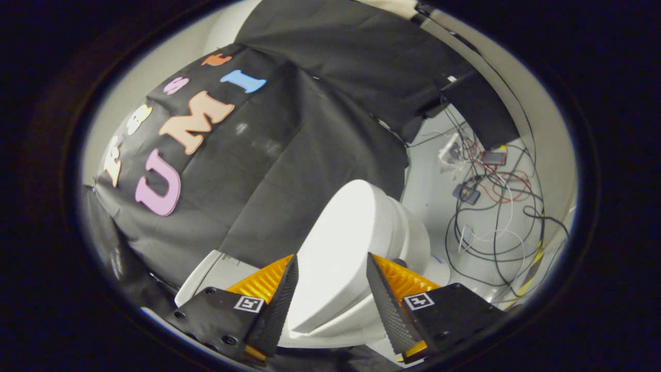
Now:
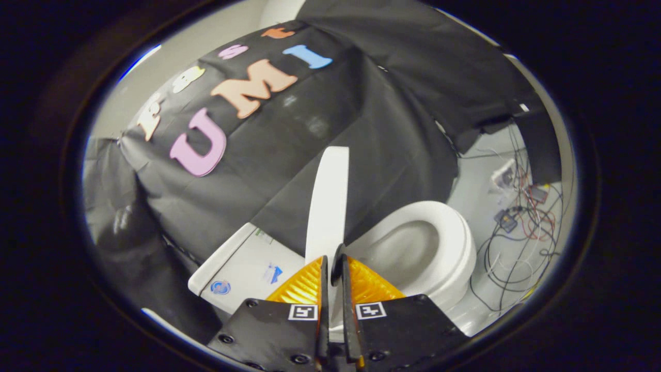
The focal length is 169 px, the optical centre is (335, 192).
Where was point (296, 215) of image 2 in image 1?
[259, 237]
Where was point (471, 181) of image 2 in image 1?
[422, 166]
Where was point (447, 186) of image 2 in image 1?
[401, 178]
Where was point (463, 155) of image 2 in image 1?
[411, 144]
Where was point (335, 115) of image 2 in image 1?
[275, 135]
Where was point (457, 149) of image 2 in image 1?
[404, 140]
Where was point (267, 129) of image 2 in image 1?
[214, 161]
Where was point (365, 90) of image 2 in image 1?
[299, 105]
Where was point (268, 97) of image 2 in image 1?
[210, 130]
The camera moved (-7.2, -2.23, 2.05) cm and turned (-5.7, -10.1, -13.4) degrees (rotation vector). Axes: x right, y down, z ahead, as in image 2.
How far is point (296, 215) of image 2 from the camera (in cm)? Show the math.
In image 1: (259, 237)
Lens distortion: too large to triangulate
Depth: about 65.3 cm
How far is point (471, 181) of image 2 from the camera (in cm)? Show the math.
In image 1: (422, 166)
Lens distortion: too large to triangulate
Depth: about 68.2 cm
